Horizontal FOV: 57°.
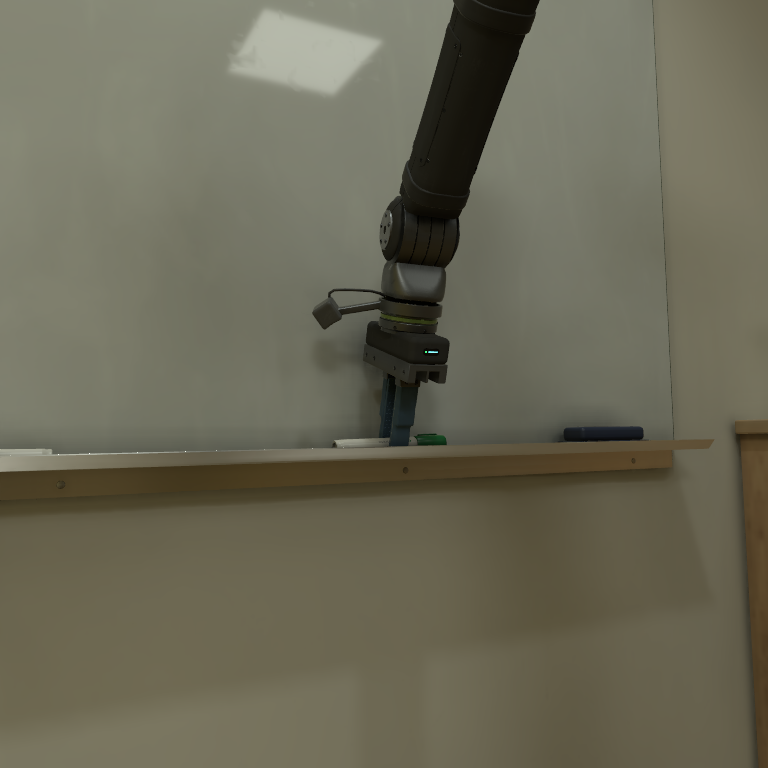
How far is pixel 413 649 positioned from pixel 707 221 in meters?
0.819

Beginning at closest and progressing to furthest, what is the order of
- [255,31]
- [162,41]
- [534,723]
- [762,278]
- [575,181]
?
[162,41] → [255,31] → [534,723] → [575,181] → [762,278]

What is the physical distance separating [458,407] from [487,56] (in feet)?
1.401

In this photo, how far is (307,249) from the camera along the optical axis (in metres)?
0.818

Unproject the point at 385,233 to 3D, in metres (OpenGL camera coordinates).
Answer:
(0.002, 0.157, -0.743)

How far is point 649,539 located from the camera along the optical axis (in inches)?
41.09

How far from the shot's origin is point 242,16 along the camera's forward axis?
31.60 inches

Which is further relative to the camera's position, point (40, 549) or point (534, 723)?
point (534, 723)

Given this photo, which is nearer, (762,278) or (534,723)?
(534,723)

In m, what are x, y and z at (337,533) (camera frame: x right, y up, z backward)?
(-0.053, -0.171, -0.817)

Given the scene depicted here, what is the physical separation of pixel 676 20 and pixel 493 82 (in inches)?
29.25

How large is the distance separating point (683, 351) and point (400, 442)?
56.3 centimetres

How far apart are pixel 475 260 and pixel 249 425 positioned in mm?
369

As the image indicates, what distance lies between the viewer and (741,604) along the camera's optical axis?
1.125 metres

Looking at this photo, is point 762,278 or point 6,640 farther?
point 762,278

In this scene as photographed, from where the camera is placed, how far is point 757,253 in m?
1.211

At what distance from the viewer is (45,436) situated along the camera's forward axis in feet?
2.223

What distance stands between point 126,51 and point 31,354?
330 millimetres

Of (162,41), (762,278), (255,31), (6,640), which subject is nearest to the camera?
(6,640)

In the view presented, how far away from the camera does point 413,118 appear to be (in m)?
0.899

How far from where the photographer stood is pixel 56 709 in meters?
0.672

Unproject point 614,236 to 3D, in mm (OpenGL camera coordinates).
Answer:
(338, 216, -1047)

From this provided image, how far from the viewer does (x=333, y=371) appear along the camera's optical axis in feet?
2.695
